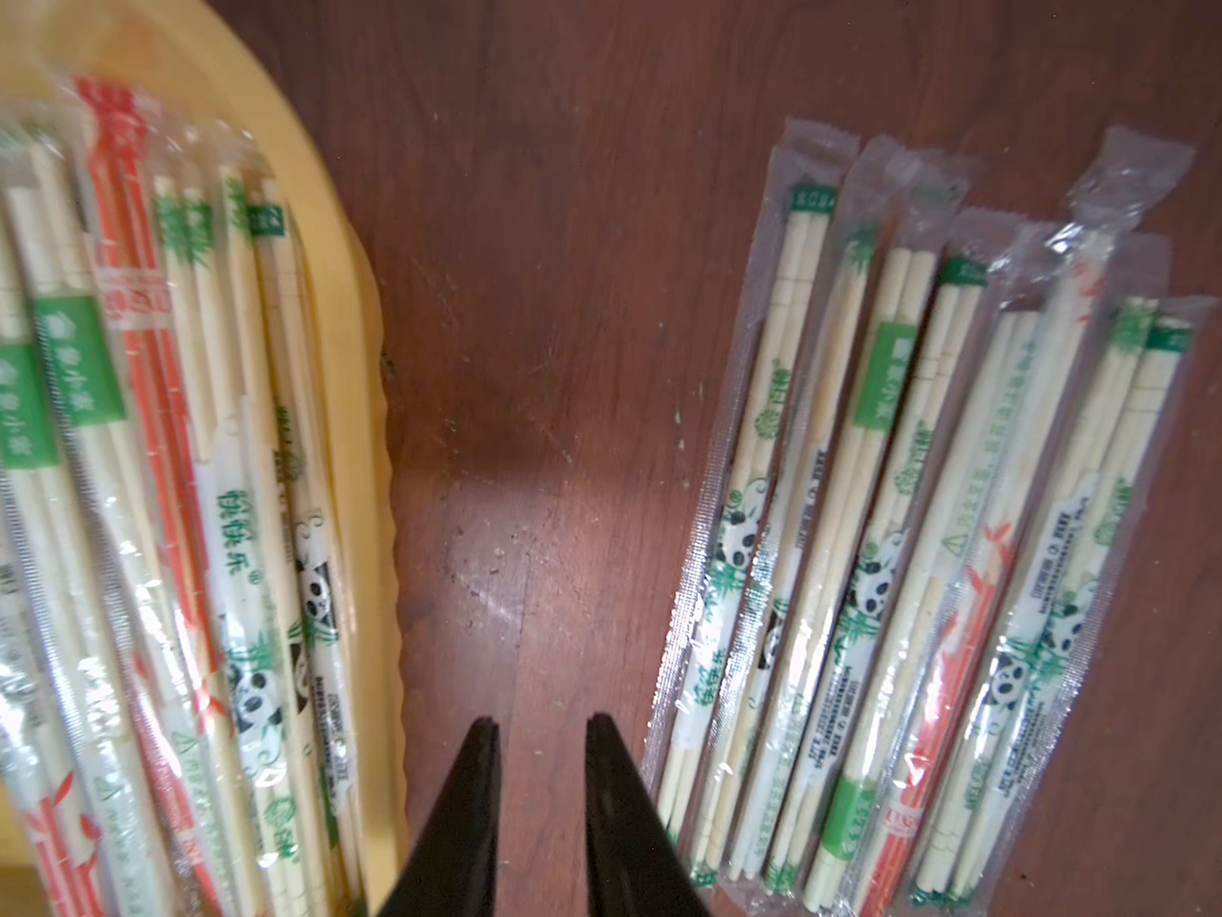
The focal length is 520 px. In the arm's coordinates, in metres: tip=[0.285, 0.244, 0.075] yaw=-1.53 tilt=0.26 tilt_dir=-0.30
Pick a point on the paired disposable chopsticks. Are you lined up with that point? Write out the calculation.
Paired disposable chopsticks: at (153, 480)
Spot straight below the gripper: (538, 592)
Offset right in the picture ≈ -0.089 m
Offset up in the picture ≈ 0.039 m
Picture right, in the arm's axes = (cos(yaw), sin(yaw)) = (cos(-1.53), sin(-1.53)) = (0.041, -0.999)
Picture up, in the arm's axes = (-sin(yaw), cos(yaw)) = (0.999, 0.041)
Move = offset right × picture right + offset up × picture up = -0.089 × (0.041, -0.999) + 0.039 × (0.999, 0.041) = (0.035, 0.091) m
Goal = tip + move = (0.285, 0.244) + (0.035, 0.091) = (0.320, 0.335) m
Distance to move = √(0.035² + 0.091²) = 0.097 m
Lined up (within 0.02 m)? 0.097 ≥ 0.02, so no
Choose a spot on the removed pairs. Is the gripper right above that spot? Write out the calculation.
Removed pairs: at (886, 543)
Spot straight below the gripper: (538, 592)
Offset right in the picture ≈ 0.105 m
Offset up in the picture ≈ 0.014 m
Picture right, in the arm's axes = (cos(yaw), sin(yaw)) = (cos(-1.53), sin(-1.53)) = (0.041, -0.999)
Picture up, in the arm's axes = (-sin(yaw), cos(yaw)) = (0.999, 0.041)
Move = offset right × picture right + offset up × picture up = 0.105 × (0.041, -0.999) + 0.014 × (0.999, 0.041) = (0.018, -0.104) m
Goal = tip + move = (0.285, 0.244) + (0.018, -0.104) = (0.303, 0.140) m
Distance to move = √(0.018² + (-0.104)²) = 0.106 m
Lined up (within 0.02 m)? 0.106 ≥ 0.02, so no
